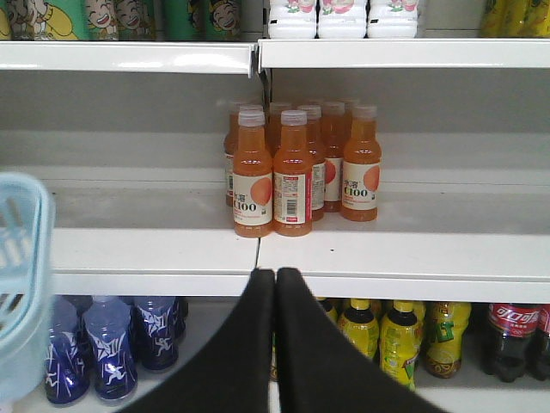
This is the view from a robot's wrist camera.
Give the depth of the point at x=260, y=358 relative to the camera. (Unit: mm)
The range from the camera to the point at x=260, y=358 is 74 millimeters.
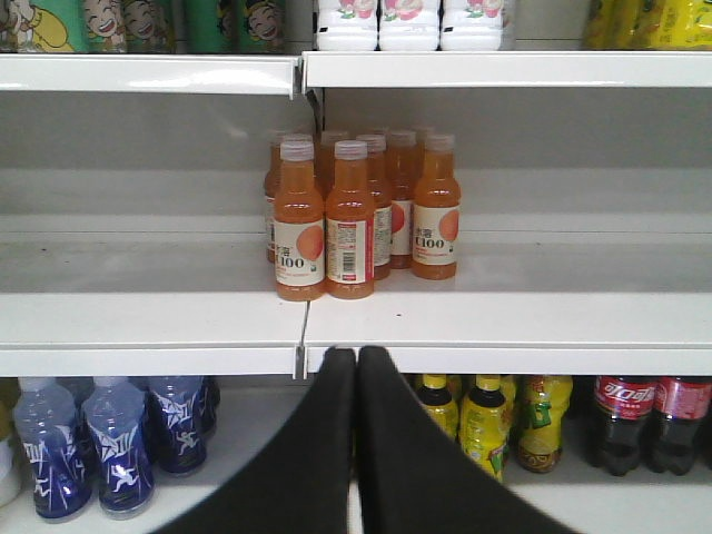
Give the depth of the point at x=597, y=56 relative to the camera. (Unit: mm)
The range from the camera to the point at x=597, y=56 is 481 millimeters.
